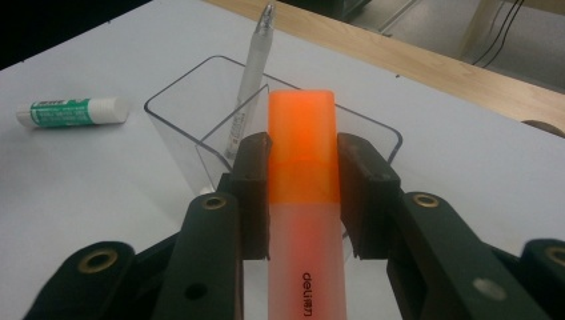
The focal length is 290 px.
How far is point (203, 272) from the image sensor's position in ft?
0.169

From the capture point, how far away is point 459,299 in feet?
0.150

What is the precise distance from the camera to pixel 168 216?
229 millimetres

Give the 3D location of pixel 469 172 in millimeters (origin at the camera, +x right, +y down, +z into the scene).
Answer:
(159, 11, 244)

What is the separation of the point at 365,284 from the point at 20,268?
245 mm

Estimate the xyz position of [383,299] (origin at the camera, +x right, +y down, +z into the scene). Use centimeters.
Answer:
(6.5, 9.0, 18.7)

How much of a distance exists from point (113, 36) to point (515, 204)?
50.2 cm

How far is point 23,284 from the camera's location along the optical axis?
0.201 metres

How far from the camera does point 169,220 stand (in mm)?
227

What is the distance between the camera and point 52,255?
213 millimetres

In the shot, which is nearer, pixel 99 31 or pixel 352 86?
pixel 352 86

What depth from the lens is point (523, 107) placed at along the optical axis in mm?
315

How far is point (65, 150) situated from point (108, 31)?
0.746 feet

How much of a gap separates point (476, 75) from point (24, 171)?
49.4 cm

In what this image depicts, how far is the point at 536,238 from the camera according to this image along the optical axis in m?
0.208

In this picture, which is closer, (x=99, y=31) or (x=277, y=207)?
(x=277, y=207)

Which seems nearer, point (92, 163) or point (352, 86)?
point (92, 163)
